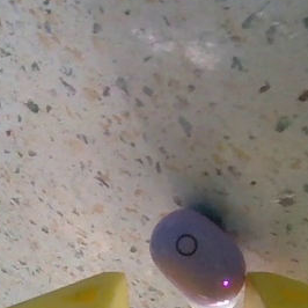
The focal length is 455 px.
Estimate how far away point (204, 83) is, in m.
0.08
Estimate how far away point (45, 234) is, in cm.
13.9
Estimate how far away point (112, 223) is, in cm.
11.7
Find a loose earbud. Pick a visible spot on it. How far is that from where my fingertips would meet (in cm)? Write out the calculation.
Where the fingertips would meet: pixel (185, 294), depth ≈ 9.3 cm
Loose earbud: pixel (198, 258), depth ≈ 9.1 cm
Forward = object depth - fingertip depth = 9.1 - 9.3 = -0.2 cm
Right of the fingertips ≈ 0.3 cm
Down from the fingertips ≈ -0.8 cm
Distance = √(forward² + right² + down²) = √((-0.2)² + 0.3² + (-0.8)²) = 0.9 cm
